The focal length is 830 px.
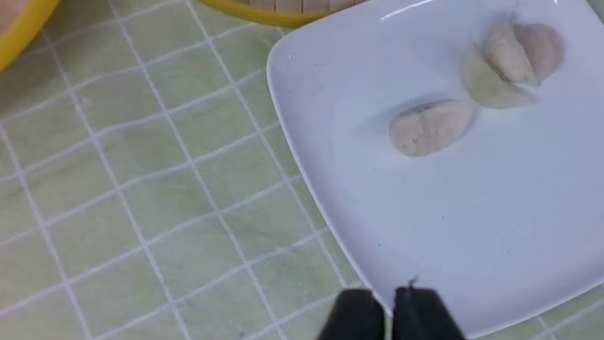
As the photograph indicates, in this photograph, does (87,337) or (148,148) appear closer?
(87,337)

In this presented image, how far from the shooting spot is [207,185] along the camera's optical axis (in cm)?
52.7

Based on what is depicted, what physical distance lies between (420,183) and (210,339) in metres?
0.159

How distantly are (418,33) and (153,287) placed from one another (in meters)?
0.243

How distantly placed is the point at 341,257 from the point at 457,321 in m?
0.079

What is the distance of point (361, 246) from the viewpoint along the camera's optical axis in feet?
1.654

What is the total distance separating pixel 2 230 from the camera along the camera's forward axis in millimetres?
514

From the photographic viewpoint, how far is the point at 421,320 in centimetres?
10.2

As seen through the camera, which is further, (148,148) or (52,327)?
(148,148)

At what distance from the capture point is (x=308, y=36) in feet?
1.798

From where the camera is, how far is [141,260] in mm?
507

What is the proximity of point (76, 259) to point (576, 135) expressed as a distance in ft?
1.068

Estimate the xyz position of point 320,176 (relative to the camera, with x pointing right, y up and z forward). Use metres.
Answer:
(0.012, -0.004, 0.520)

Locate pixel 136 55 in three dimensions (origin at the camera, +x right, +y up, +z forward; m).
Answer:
(-0.110, 0.077, 0.565)

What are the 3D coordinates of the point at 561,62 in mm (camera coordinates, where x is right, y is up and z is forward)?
(180, 75, 565)

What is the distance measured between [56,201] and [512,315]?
28.3 centimetres

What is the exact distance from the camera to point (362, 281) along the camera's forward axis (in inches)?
19.12

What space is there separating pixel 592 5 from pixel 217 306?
342 millimetres

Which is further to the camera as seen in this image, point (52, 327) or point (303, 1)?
point (303, 1)

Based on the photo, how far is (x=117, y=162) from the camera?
531 mm

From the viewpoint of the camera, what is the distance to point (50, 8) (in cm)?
49.5
